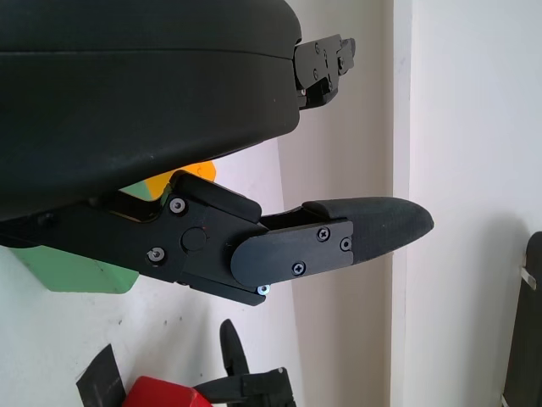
Question: Tell me the distance between the surface at (318, 170) and the surface at (139, 378). (Unit: cm) Return JSON.
Answer: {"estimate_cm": 44}

Question: What's the extra depth of the surface at (318, 170) beyond the surface at (259, 342), in cm? Return JSON.
Answer: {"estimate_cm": 10}

Question: Which is closer: the surface at (494, 376), the surface at (483, 181)? Return JSON.
Answer: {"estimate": "surface at (483, 181)"}

Question: What is the true 3D distance from the surface at (45, 367) to the surface at (483, 181), in cm? Return JSON.
Answer: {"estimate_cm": 72}

Question: i need the depth for the surface at (45, 367)
(Unit: cm) Return JSON.
Answer: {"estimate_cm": 17}

